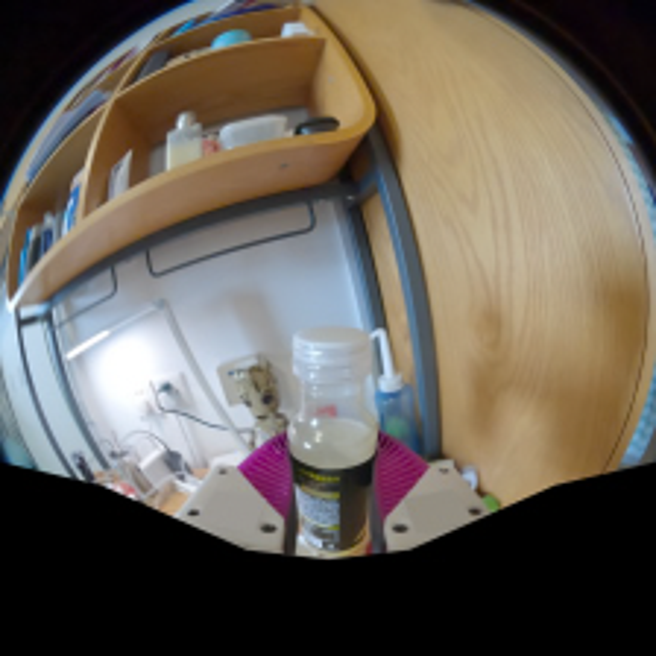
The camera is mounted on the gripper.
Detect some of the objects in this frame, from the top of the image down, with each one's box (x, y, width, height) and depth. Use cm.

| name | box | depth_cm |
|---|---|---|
| white plastic container | [220, 114, 67, 35] | 22.7 |
| blue wash bottle | [372, 328, 50, 129] | 38.3 |
| white power adapter | [138, 448, 35, 38] | 38.5 |

